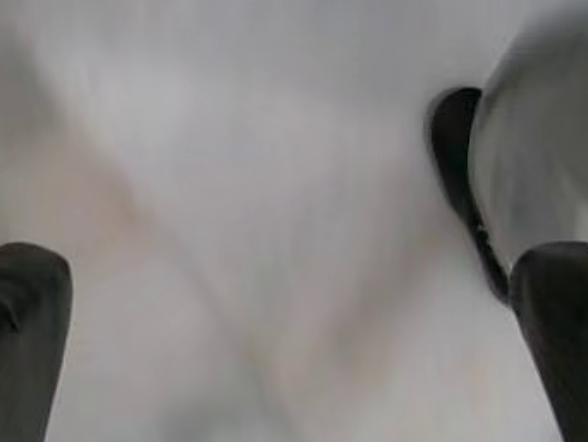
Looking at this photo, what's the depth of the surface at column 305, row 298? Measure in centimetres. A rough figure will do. roughly 63cm
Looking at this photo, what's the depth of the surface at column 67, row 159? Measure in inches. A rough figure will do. roughly 25in
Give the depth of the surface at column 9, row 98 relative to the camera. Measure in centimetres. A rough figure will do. roughly 64cm
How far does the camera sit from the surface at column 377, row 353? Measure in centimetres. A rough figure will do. roughly 62cm
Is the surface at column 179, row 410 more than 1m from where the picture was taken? no
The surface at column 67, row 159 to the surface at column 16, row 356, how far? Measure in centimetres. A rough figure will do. roughly 58cm
